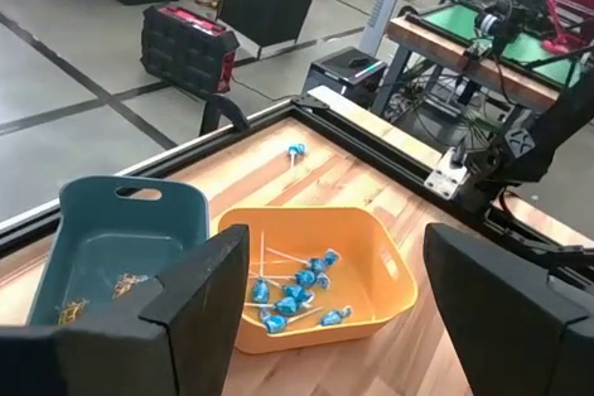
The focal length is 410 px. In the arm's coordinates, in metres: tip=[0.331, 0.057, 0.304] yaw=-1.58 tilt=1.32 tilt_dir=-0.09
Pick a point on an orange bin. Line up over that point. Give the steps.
Orange bin: at (385, 271)
Where the gripper would land: below the image
Error right in the image ≈ 0.161 m
Error up in the image ≈ 0.246 m
Image right, in the arm's axes = (cos(yaw), sin(yaw)) = (cos(-1.58), sin(-1.58)) = (-0.009, -1.000)
Image up, in the arm's axes = (-sin(yaw), cos(yaw)) = (1.000, -0.009)
Move = error right * image right + error up * image up = 0.161 * (-0.009, -1.000) + 0.246 * (1.000, -0.009) = (0.245, -0.163) m
Target = tip + move = (0.331, 0.057) + (0.245, -0.163) = (0.576, -0.106) m
Distance to move = sqrt(0.245^2 + (-0.163)^2) = 0.294 m
Already lined up (within 0.02 m)? 0.294 >= 0.02, so no
